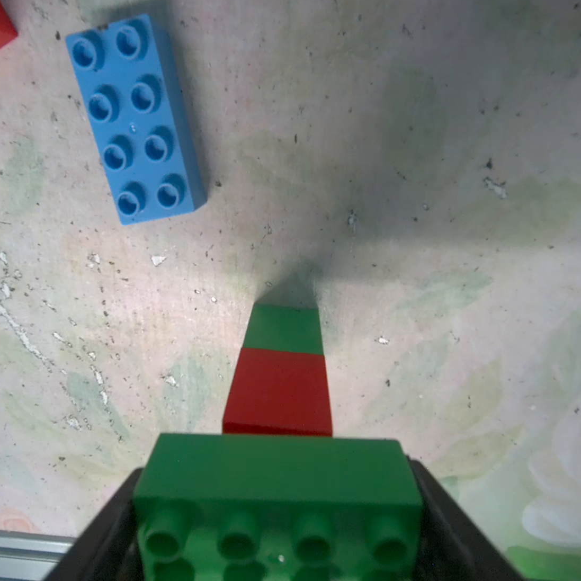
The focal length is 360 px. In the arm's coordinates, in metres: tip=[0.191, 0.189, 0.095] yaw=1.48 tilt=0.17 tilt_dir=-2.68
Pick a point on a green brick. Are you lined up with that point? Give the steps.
Green brick: pixel (278, 474)
Spot straight below the gripper: (269, 477)
Gap right in the picture ≈ 0.004 m
Gap up in the picture ≈ 0.014 m
Picture right, in the arm's axes = (cos(yaw), sin(yaw)) = (cos(1.48), sin(1.48)) = (0.091, 0.996)
Picture up, in the arm's axes = (-sin(yaw), cos(yaw)) = (-0.996, 0.091)
Move = gap right × picture right + gap up × picture up = 0.004 × (0.091, 0.996) + 0.014 × (-0.996, 0.091) = (-0.014, 0.005) m
Target = tip + move = (0.191, 0.189) + (-0.014, 0.005) = (0.177, 0.194) m
Length of the move = √((-0.014)² + 0.005²) = 0.015 m
Lined up (within 0.02 m)? 0.015 < 0.02, so yes
